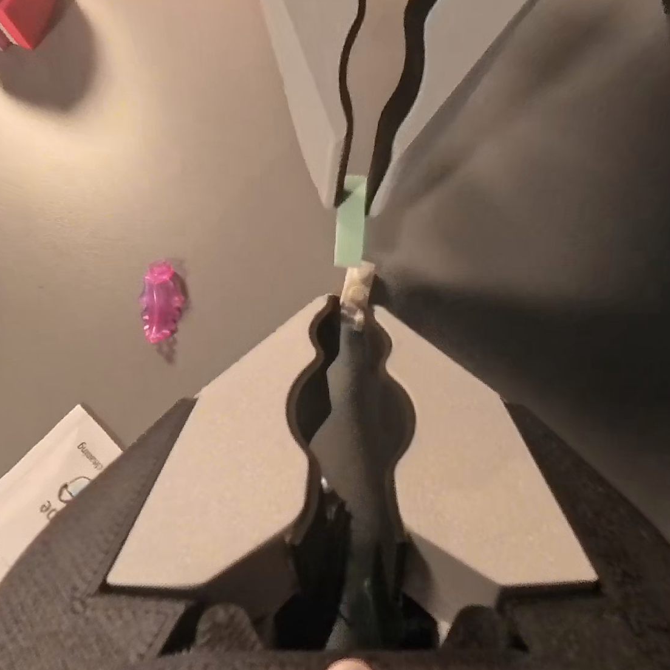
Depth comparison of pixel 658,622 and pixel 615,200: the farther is pixel 615,200.
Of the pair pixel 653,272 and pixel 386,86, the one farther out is pixel 386,86.
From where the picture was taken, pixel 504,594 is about 0.061 meters away.
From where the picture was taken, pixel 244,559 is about 0.066 meters away.
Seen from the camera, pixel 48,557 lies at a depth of 0.067 meters.
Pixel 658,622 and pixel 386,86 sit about 0.178 meters from each other.
